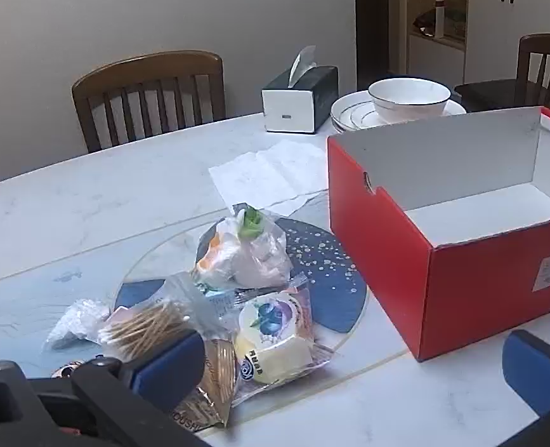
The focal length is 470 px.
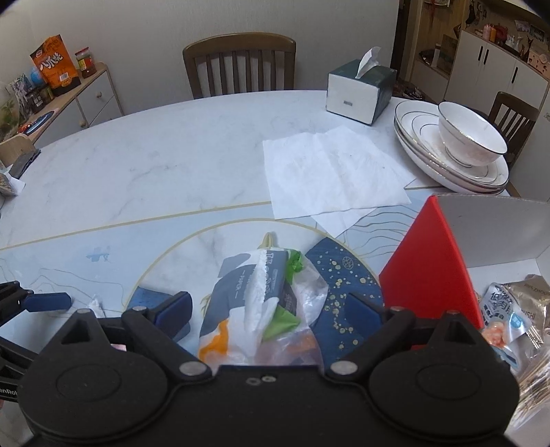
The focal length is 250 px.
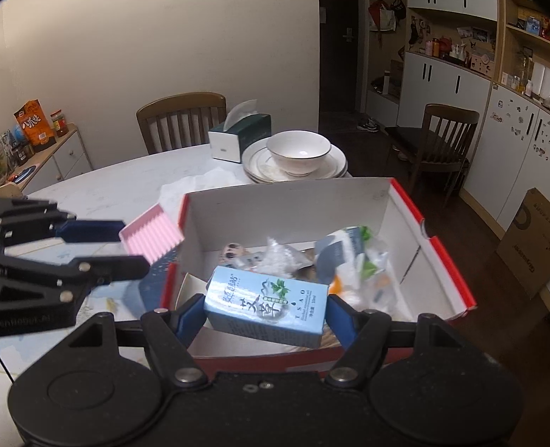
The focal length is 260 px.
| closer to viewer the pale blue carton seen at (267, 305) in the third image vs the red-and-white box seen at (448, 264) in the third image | pale blue carton |
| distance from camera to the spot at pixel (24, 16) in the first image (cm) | 110.6 |
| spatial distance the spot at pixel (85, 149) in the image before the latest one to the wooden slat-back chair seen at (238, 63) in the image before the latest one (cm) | 77.9 |
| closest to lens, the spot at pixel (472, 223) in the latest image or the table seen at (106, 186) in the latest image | table seen at (106, 186) in the latest image |
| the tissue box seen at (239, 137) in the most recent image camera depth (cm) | 53.9 |
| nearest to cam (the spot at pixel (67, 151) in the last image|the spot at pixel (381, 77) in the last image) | spot at pixel (67, 151) in the last image |
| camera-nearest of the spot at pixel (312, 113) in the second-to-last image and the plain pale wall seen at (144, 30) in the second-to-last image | spot at pixel (312, 113) in the second-to-last image |
